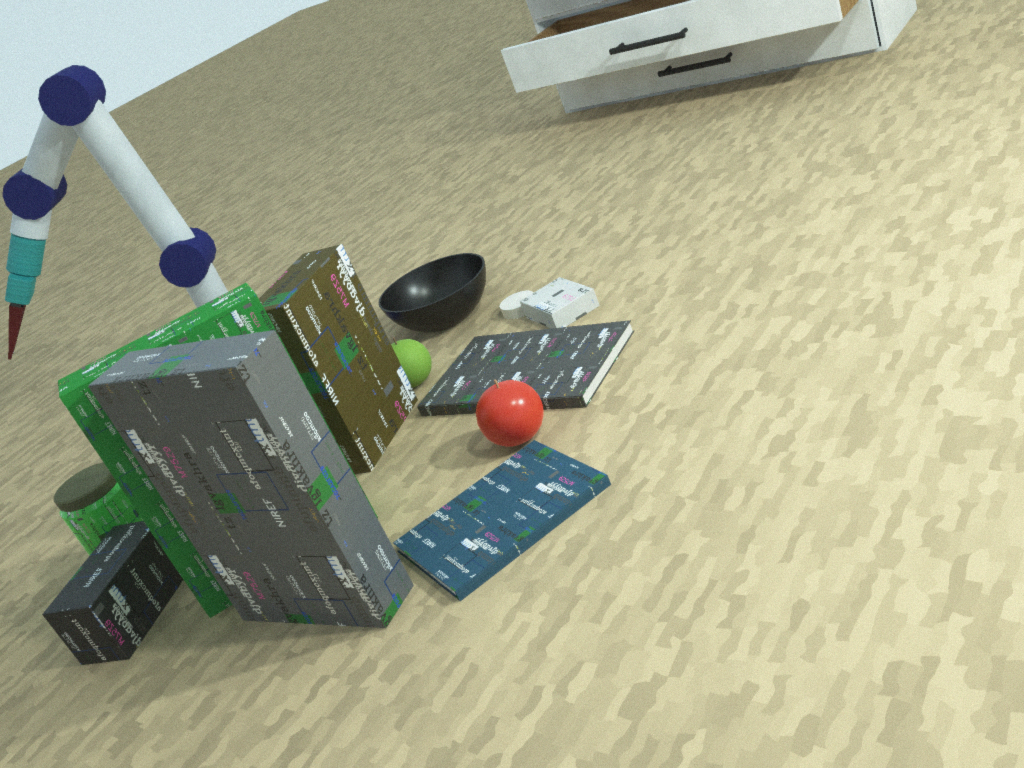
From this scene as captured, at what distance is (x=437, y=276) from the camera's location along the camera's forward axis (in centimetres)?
154.1

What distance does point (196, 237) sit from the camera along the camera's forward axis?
1.566 meters

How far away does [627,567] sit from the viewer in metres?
0.885

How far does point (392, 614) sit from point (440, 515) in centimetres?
12.8

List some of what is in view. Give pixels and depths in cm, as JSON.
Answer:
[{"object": "box", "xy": [559, 303], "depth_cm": 132.9}]

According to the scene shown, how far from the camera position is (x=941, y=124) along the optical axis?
4.702ft

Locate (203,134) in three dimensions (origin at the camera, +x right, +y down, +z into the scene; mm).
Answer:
(-1152, -932, 3847)

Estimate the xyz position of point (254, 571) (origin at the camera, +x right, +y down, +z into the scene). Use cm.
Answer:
(-24.2, 17.6, 96.9)

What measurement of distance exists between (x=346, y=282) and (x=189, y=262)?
451mm

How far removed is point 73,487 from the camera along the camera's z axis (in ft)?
3.838

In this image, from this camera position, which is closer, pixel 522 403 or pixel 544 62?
pixel 522 403

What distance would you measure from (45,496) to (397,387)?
0.596 metres

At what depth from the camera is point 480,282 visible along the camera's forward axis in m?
1.431

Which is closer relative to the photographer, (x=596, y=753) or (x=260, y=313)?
(x=596, y=753)

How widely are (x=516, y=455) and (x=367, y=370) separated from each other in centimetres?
23.7

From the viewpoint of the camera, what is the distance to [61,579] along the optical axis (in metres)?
1.250

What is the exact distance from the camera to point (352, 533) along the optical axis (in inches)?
35.70

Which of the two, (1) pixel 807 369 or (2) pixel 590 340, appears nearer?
(1) pixel 807 369
